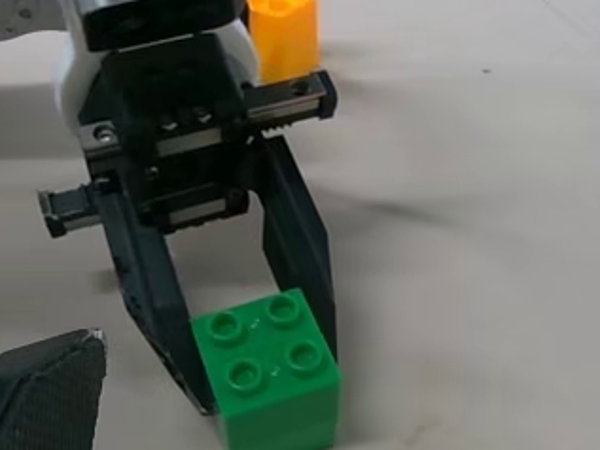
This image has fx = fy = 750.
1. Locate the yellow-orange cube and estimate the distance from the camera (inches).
column 281, row 23, 13.5 inches
